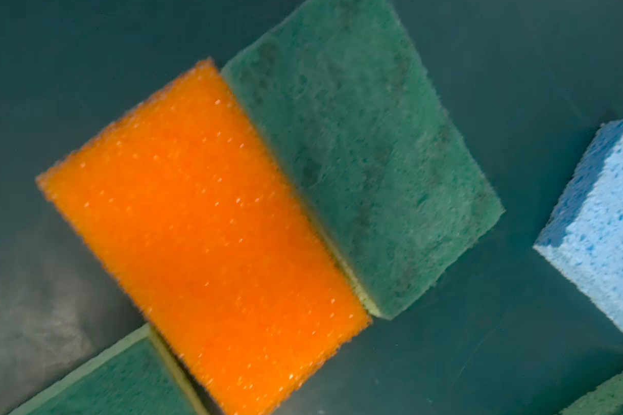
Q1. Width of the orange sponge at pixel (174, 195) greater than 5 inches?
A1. No.

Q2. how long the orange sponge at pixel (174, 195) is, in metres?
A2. It's 0.113 metres long.

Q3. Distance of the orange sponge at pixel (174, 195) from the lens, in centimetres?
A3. The orange sponge at pixel (174, 195) sits about 12.1 centimetres away.

